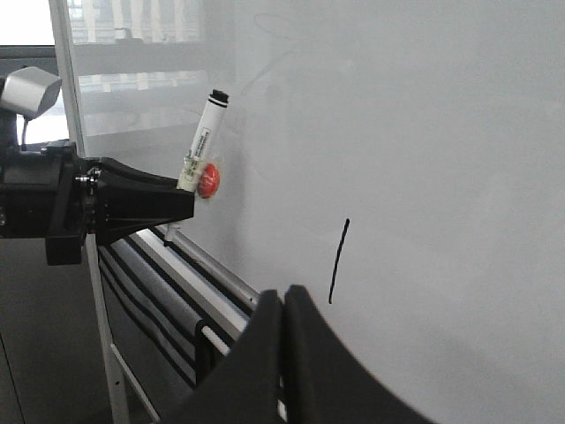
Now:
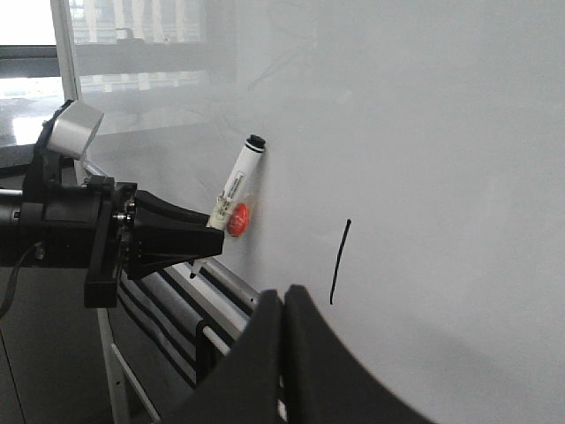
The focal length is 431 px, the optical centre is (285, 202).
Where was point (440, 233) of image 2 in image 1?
[440, 232]
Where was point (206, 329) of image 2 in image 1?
[205, 328]
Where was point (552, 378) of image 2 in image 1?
[552, 377]
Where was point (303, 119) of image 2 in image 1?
[302, 118]
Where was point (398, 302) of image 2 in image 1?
[398, 302]
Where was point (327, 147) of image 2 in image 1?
[326, 147]
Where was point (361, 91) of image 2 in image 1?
[360, 90]
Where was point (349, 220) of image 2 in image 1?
[347, 219]
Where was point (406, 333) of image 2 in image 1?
[406, 333]
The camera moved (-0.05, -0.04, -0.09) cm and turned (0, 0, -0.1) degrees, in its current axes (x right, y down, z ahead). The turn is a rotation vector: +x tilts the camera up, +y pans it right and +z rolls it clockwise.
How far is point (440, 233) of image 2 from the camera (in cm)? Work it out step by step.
In image 1: (440, 232)
Lens distortion: small
Without the rotation = (440, 232) rotated by (0, 0, 0.1) degrees = (440, 232)
Disparity in y = 232 - 233 = -1 px, too small to triangulate
Estimated depth ≈ 23.3 cm
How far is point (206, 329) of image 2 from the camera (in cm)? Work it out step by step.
In image 1: (205, 328)
Lens distortion: small
Without the rotation = (205, 328) rotated by (0, 0, 0.1) degrees = (205, 328)
Disparity in x = 205 - 206 = -1 px, too small to triangulate
Estimated depth ≈ 52.4 cm
